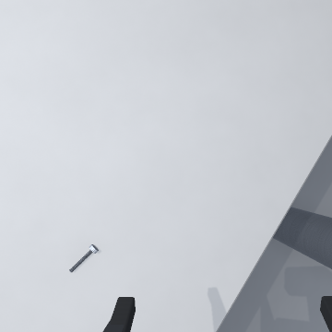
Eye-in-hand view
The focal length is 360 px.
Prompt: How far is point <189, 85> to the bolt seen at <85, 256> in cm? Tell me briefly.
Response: It comes to 15.7 cm.

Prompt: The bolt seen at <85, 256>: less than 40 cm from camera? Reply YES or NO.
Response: YES

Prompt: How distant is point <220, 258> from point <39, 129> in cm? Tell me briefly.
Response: Somewhere around 17.5 cm.

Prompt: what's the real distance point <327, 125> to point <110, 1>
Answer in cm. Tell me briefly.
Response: My estimate is 20.8 cm.

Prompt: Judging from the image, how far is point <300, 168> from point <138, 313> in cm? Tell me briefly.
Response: Looks like 17.9 cm.

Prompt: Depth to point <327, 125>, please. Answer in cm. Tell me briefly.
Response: 29.9 cm or so.

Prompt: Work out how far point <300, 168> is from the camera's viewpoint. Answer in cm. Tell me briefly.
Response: Around 29.7 cm.

